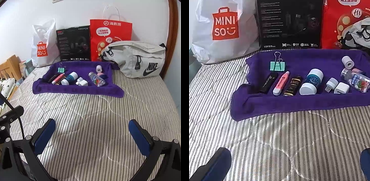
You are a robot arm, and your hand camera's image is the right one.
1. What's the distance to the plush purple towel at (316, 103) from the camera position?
31.3 cm
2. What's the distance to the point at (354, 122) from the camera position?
29.0 cm
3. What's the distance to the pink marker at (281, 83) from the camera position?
37.8 cm
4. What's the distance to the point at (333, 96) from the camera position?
30.3 cm
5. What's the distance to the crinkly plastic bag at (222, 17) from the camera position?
40.9 cm
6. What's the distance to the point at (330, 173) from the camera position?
21.6 cm
